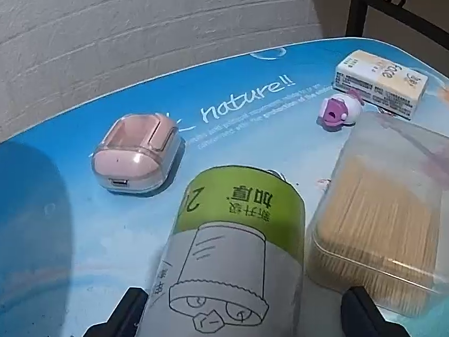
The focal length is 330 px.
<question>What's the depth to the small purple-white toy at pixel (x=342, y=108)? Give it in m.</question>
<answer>0.186</answer>
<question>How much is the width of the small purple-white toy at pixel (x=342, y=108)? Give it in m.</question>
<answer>0.019</answer>
